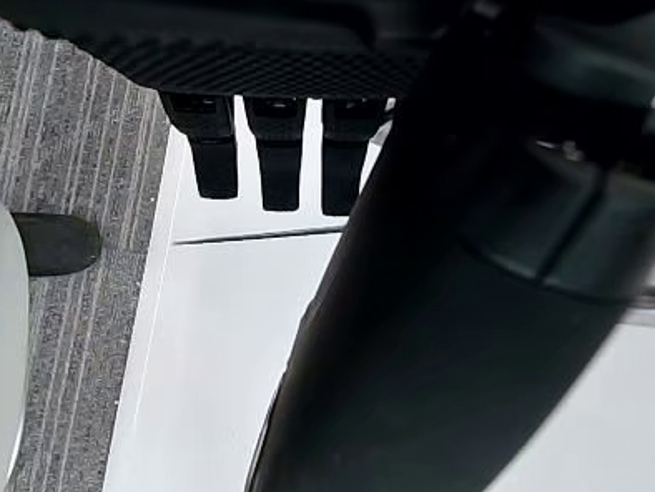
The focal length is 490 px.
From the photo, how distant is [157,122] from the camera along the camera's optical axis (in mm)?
625

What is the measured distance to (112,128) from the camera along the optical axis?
0.596m

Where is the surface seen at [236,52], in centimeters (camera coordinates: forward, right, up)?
(7.0, -1.3, 2.7)

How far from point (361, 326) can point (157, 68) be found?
0.165 feet

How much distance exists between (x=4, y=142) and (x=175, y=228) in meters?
0.209

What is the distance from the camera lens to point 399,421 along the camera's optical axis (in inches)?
2.35

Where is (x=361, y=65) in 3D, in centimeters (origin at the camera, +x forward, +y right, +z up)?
(7.3, 0.5, 2.6)

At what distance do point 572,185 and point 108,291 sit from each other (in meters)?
0.627

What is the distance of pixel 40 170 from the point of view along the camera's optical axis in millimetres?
558

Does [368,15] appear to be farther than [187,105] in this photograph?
No

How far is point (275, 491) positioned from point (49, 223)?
1.860ft

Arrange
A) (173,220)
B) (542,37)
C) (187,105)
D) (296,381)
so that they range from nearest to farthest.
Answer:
1. (542,37)
2. (296,381)
3. (187,105)
4. (173,220)

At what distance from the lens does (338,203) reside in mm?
170

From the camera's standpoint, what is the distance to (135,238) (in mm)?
614

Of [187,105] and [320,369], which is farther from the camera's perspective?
[187,105]

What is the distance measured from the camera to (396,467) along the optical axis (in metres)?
0.065

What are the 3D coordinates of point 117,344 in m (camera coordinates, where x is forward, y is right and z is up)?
(0.606, -0.257, -0.121)

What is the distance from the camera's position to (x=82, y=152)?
0.579 m

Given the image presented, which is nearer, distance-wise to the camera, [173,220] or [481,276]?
[481,276]

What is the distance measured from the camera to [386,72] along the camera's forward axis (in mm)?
73

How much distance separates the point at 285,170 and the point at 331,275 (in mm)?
106

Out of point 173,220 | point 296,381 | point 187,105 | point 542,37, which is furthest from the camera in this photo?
point 173,220

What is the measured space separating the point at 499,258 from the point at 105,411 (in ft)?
2.148
